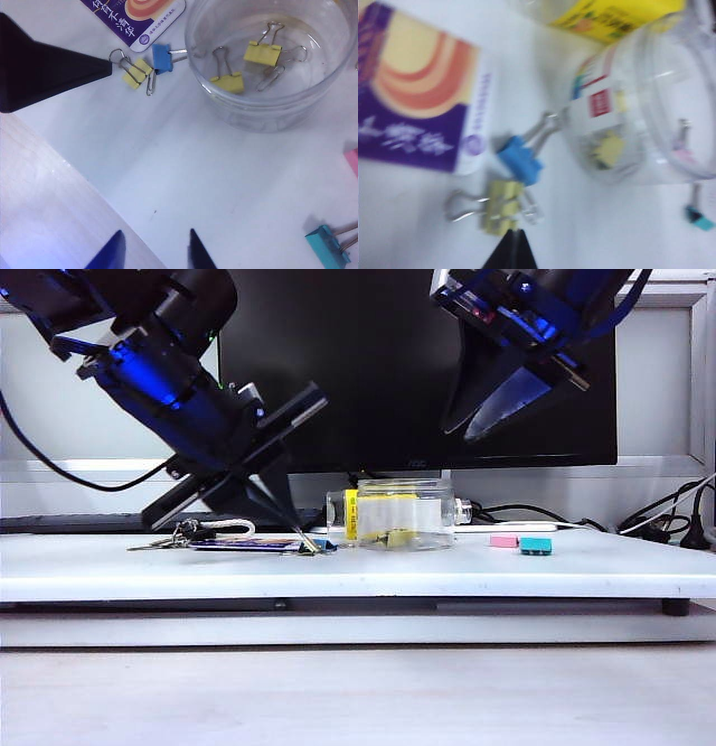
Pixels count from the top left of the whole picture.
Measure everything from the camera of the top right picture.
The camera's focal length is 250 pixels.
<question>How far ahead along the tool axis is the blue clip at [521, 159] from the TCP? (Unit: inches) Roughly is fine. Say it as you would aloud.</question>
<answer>Two inches.</answer>
